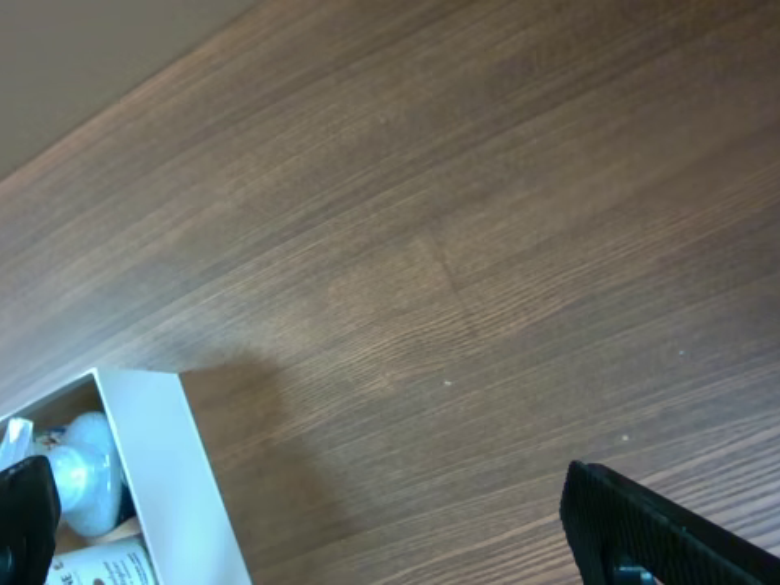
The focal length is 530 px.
end effector tip to the box near column 182, row 522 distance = 31.4 cm
